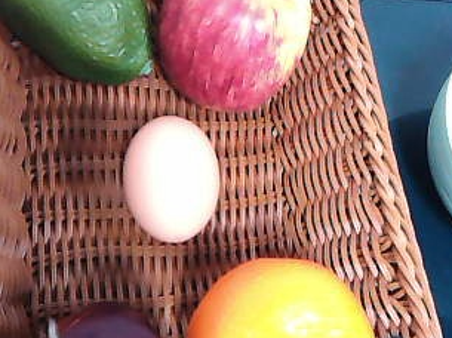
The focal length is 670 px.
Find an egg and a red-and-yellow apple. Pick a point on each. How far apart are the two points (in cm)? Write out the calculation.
Egg: pixel (171, 165), depth ≈ 29.4 cm
Red-and-yellow apple: pixel (236, 6), depth ≈ 29.2 cm
Offset in the image plane ≈ 7.4 cm
Depth offset = 29.4 - 29.2 = 0.2 cm
Distance = √(offset in the image plane² + depth offset²) = √(7.4² + 0.2²) = 7.4 cm
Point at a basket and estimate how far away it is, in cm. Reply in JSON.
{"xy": [36, 239], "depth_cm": 30.5}
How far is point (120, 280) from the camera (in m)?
0.31
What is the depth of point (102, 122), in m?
0.34
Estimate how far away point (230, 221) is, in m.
0.34
